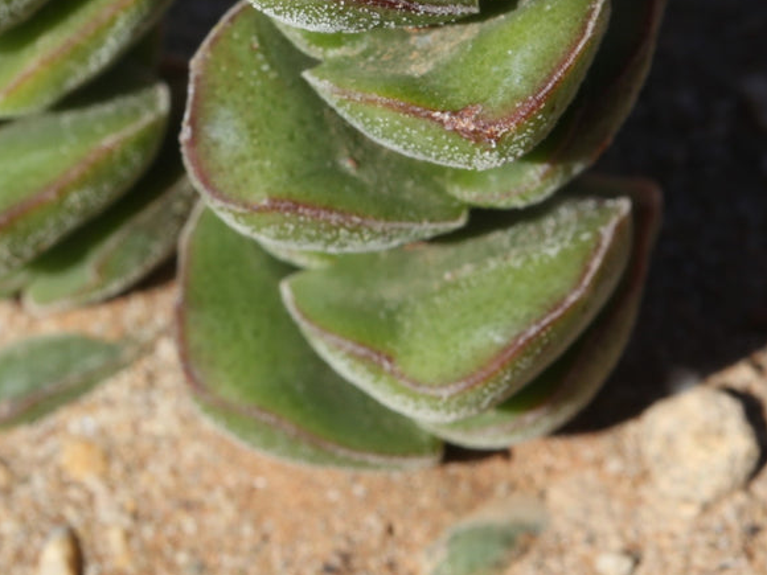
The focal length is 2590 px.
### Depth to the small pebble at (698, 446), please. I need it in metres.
I'd say 0.155m.

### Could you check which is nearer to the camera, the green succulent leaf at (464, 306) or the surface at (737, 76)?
The green succulent leaf at (464, 306) is closer.

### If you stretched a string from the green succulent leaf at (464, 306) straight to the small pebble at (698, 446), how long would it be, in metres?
~0.022m

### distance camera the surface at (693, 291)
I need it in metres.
About 0.166m from the camera.

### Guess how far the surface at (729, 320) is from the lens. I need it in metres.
Somewhere near 0.164m.

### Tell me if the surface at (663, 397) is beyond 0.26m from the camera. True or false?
false

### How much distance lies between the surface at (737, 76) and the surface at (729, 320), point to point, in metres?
approx 0.020m

